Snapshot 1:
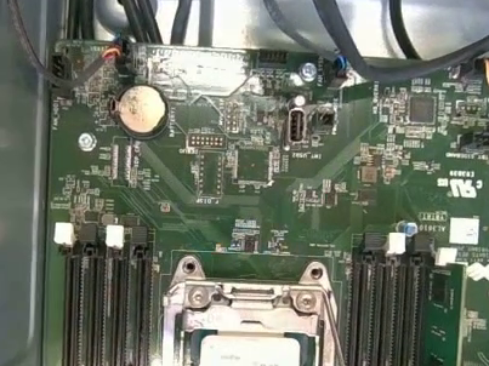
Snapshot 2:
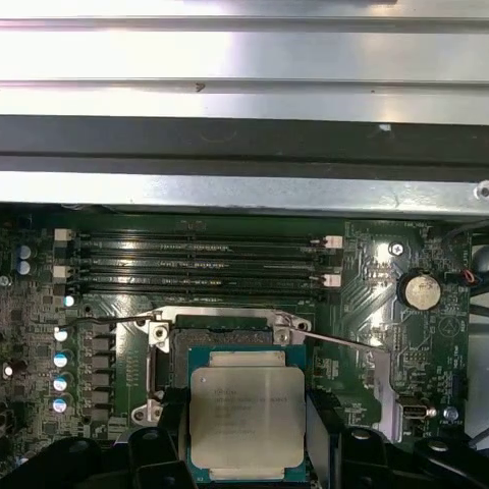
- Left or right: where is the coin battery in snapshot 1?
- Left
